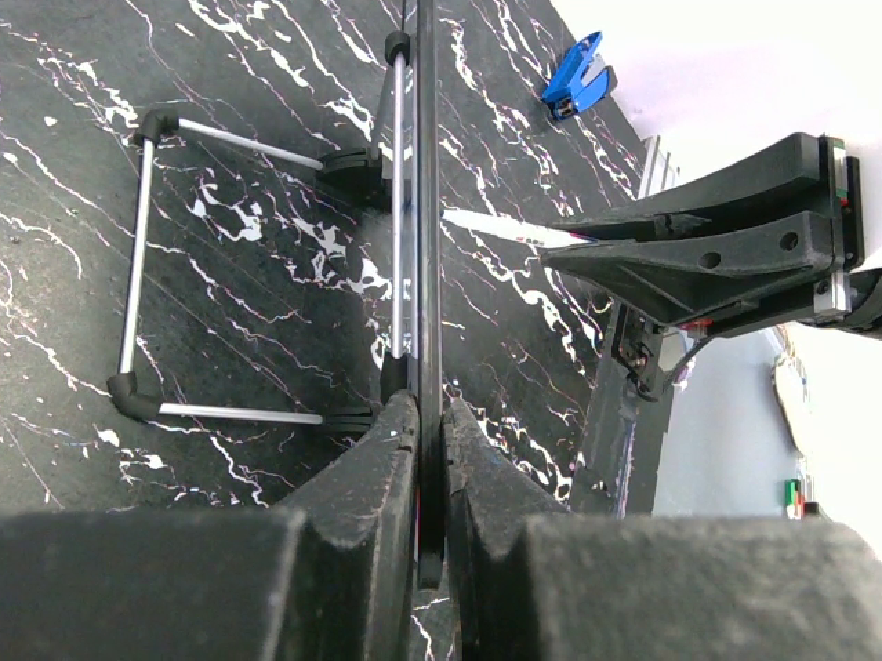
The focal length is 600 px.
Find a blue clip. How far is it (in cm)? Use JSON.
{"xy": [580, 84], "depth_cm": 62.1}
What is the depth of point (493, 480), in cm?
8.7
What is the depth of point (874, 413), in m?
0.885
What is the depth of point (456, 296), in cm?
43.7
